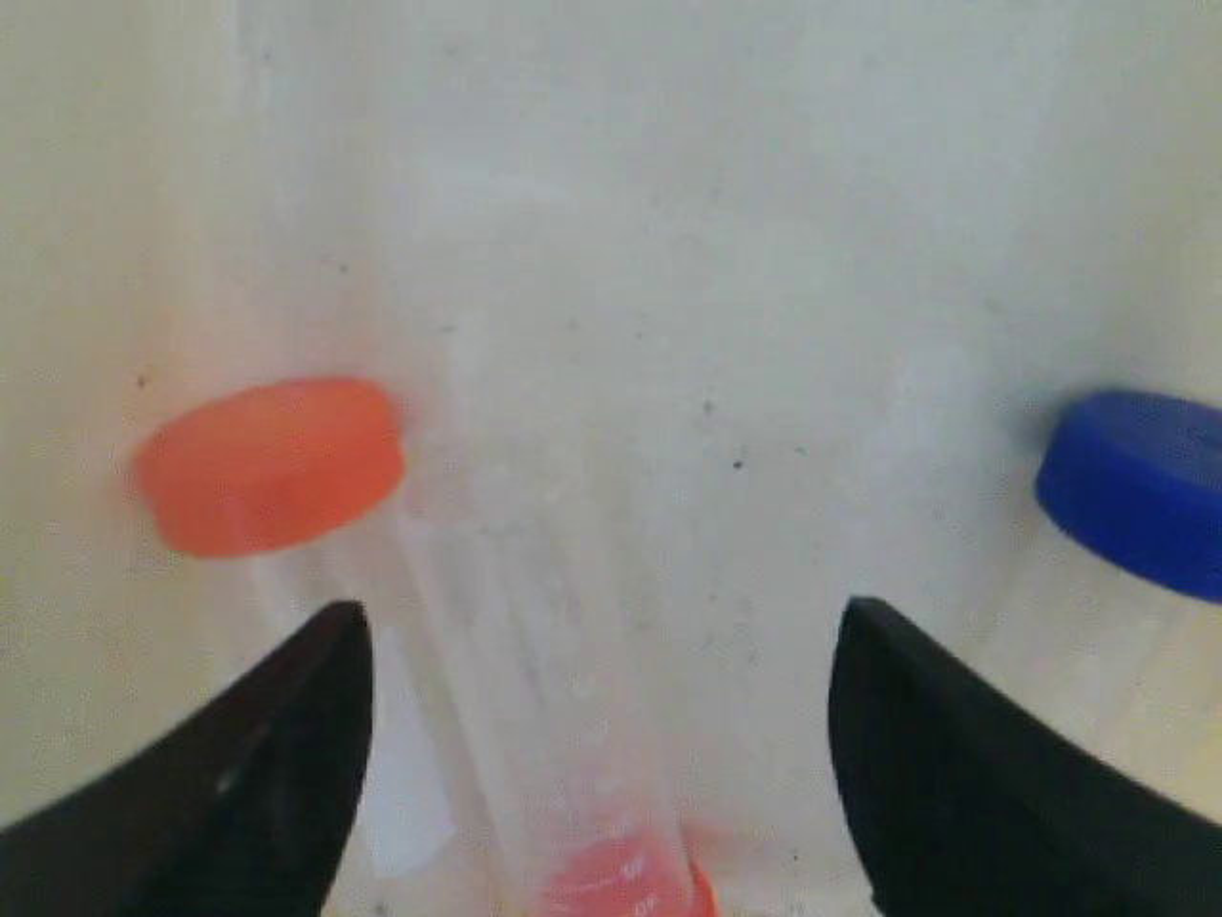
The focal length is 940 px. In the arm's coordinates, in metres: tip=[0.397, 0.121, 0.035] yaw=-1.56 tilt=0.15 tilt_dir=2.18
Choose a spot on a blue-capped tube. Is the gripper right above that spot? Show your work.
Blue-capped tube: pixel (1137, 488)
Where the gripper would land: (626, 539)
Offset right in the image ≈ 0.061 m
Offset up in the image ≈ 0.026 m
Image right, in the arm's axes = (cos(yaw), sin(yaw)) = (cos(-1.56), sin(-1.56)) = (0.011, -1.000)
Image up, in the arm's axes = (-sin(yaw), cos(yaw)) = (1.000, 0.011)
Move = offset right * image right + offset up * image up = 0.061 * (0.011, -1.000) + 0.026 * (1.000, 0.011) = (0.027, -0.061) m
Target = tip + move = (0.397, 0.121) + (0.027, -0.061) = (0.424, 0.060) m
Length of the move = sqrt(0.027^2 + (-0.061)^2) = 0.067 m
Lined up (within 0.02 m)? 0.067 >= 0.02, so no
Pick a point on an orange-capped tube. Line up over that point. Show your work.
Orange-capped tube: pixel (273, 465)
Where the gripper would land: (626, 539)
Offset right in the image ≈ -0.047 m
Offset up in the image ≈ 0.020 m
Image right, in the arm's axes = (cos(yaw), sin(yaw)) = (cos(-1.56), sin(-1.56)) = (0.011, -1.000)
Image up, in the arm's axes = (-sin(yaw), cos(yaw)) = (1.000, 0.011)
Move = offset right * image right + offset up * image up = -0.047 * (0.011, -1.000) + 0.020 * (1.000, 0.011) = (0.019, 0.047) m
Target = tip + move = (0.397, 0.121) + (0.019, 0.047) = (0.416, 0.168) m
Length of the move = sqrt(0.019^2 + 0.047^2) = 0.051 m
Lined up already (within 0.02 m)? 0.051 >= 0.02, so no
